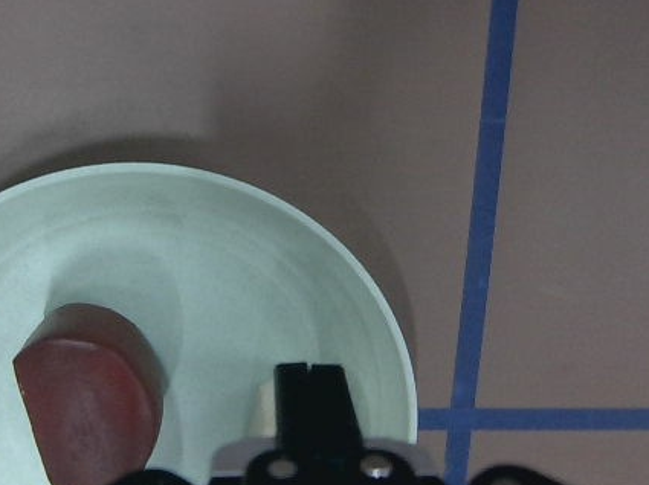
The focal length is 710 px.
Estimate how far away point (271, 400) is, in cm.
26.3
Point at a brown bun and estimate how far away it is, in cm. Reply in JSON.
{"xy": [89, 397], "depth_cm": 23.1}
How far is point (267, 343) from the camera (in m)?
0.270
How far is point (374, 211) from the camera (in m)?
0.266
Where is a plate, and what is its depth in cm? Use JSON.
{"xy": [217, 229], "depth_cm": 25.9}
